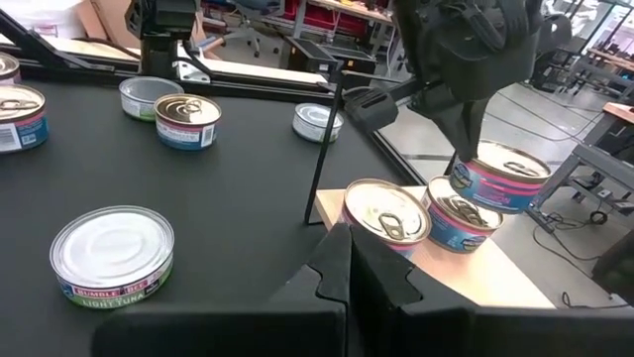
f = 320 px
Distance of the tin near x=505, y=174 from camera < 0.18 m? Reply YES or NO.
NO.
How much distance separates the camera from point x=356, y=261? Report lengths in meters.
0.08 m.
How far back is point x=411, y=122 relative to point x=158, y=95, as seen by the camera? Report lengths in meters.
2.60 m.
